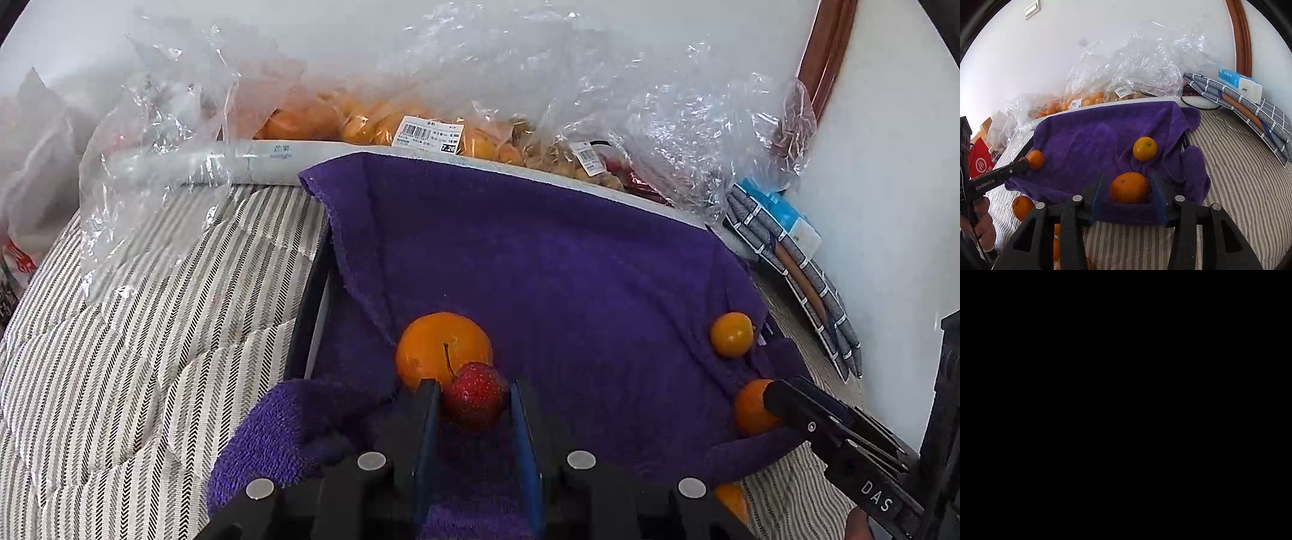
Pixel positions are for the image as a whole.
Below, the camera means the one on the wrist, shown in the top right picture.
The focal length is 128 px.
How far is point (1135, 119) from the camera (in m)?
0.255
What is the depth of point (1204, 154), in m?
0.171
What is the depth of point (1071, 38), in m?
0.310
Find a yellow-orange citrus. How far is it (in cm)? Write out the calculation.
Pixel: (1145, 148)
Edges: (1132, 149), (1157, 149)
Size in the image = 1157 - 1132 = 25 px
Real size ≈ 3.3 cm
Distance from the camera = focal length * real size / size in the image = 128 * 3.3 / 25 = 16.9 cm
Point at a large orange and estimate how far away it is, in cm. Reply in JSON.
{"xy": [1129, 187], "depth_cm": 11.8}
